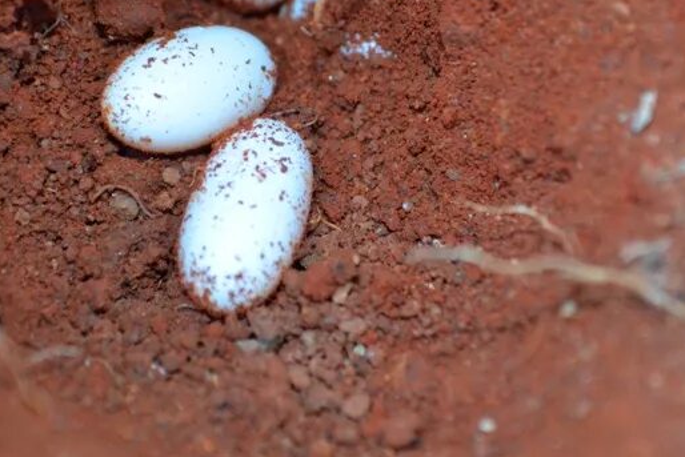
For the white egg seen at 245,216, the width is 0.8cm.
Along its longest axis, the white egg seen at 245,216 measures 1.4cm.
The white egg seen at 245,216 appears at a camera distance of 10.6cm.
